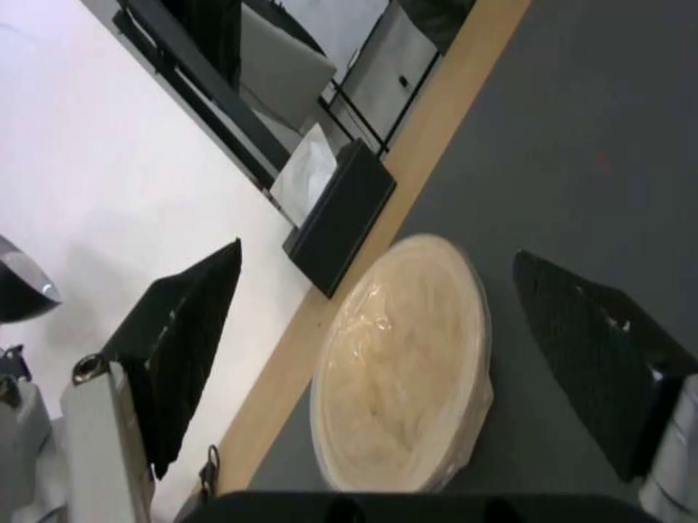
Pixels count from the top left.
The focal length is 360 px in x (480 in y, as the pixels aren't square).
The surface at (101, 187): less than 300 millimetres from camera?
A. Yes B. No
B.
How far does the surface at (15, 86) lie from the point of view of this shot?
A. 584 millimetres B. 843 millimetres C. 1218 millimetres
A.
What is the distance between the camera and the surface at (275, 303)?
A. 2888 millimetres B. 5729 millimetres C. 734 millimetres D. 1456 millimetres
C.
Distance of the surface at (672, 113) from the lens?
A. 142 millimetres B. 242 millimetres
B.
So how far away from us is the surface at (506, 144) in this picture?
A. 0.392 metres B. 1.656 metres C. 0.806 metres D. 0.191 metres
A.
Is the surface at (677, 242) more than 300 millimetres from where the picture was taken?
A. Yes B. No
B.
